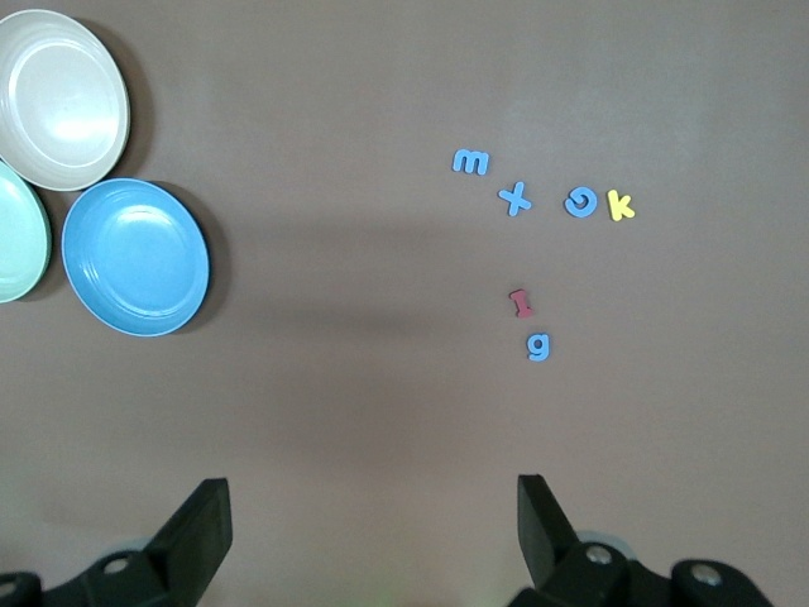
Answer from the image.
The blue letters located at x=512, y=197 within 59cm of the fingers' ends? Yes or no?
Yes

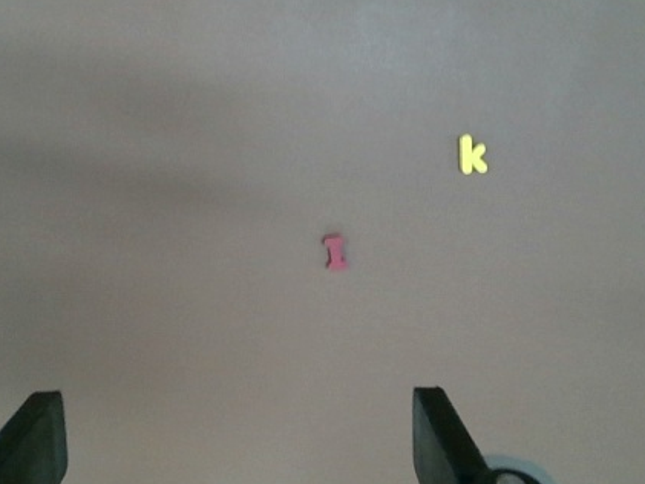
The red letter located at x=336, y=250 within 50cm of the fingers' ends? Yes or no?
Yes

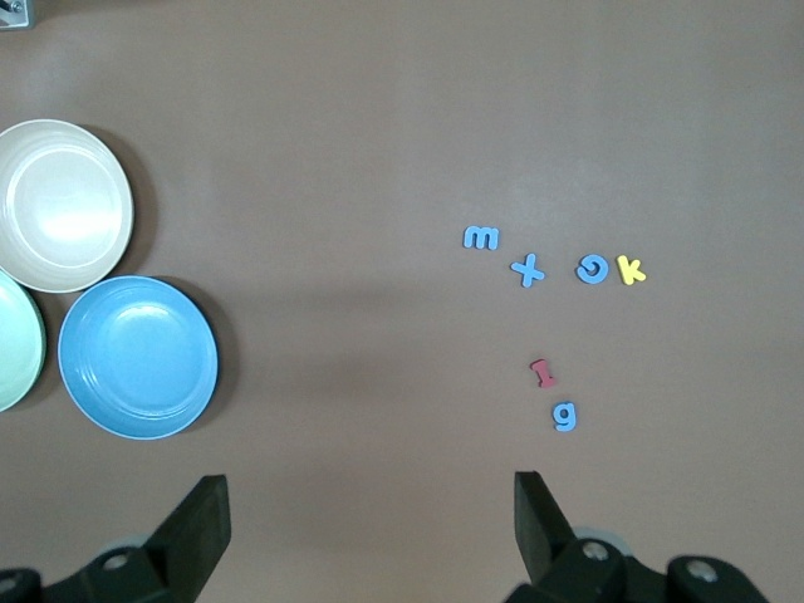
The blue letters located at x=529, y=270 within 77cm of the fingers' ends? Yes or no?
Yes

